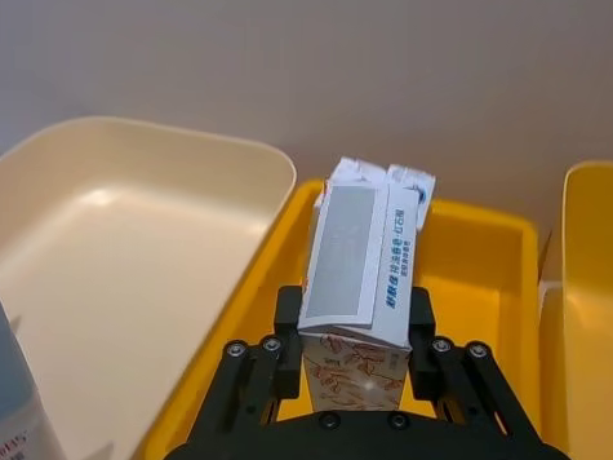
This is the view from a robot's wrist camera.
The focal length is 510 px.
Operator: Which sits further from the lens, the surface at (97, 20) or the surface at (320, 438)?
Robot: surface at (97, 20)
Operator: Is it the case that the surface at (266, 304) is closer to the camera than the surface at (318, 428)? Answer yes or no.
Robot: no
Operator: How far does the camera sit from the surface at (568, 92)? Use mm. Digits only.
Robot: 319
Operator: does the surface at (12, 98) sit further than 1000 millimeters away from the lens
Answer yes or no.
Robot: no
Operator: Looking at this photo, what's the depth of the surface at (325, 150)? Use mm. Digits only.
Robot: 415
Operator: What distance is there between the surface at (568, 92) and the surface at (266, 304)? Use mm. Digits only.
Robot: 241
